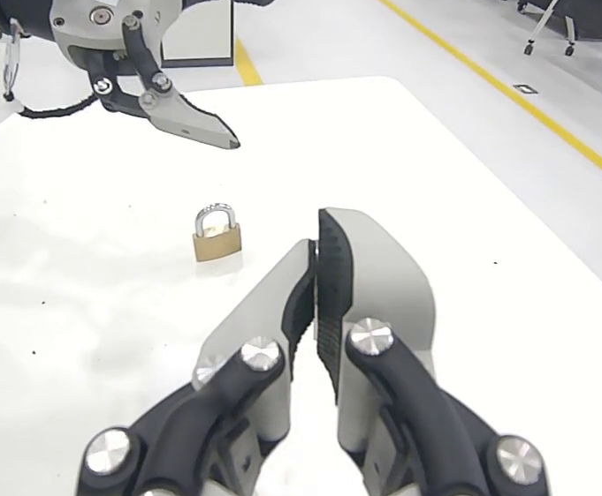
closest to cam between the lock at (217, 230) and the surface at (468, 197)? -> The lock at (217, 230)
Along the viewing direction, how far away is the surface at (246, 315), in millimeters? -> 98 millimeters
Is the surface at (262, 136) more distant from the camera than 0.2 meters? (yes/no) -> Yes
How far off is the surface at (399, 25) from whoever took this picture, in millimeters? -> 3045 millimeters
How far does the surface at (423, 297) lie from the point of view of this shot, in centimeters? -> 9.3 centimeters
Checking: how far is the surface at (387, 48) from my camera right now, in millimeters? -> 2724 millimeters
